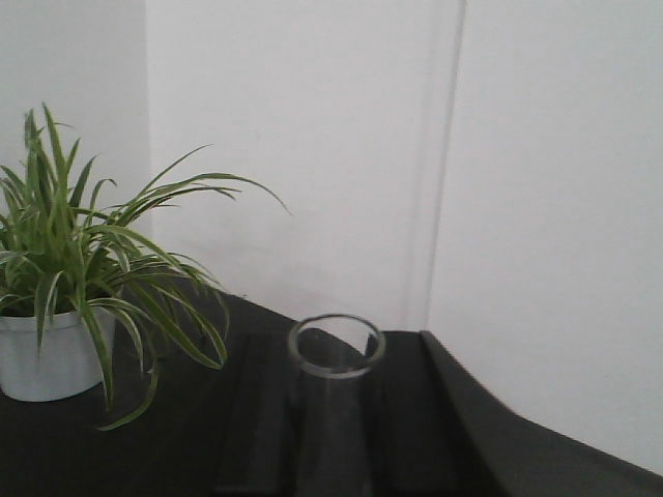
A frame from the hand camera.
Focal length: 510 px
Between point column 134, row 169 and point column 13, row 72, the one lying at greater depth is point column 134, row 169.
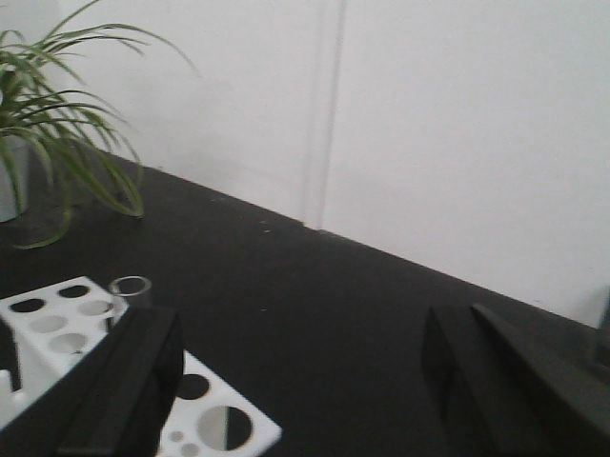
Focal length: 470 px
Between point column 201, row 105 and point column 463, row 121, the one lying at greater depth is point column 201, row 105.
